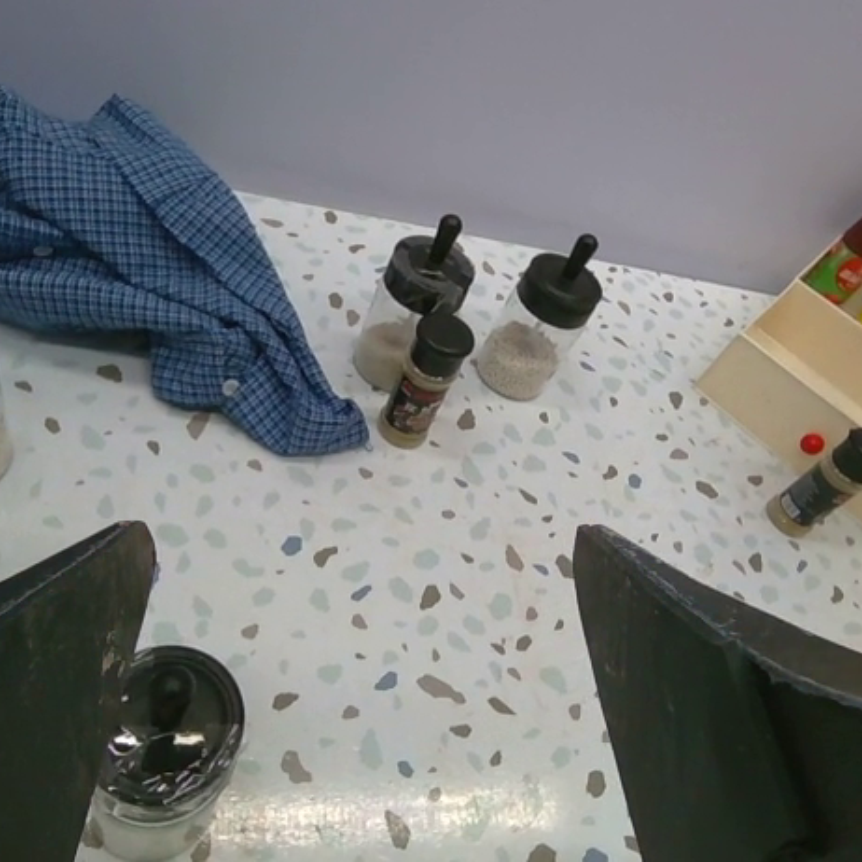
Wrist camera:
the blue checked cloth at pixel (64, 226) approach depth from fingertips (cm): 34.9
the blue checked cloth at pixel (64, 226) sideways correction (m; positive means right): -0.220
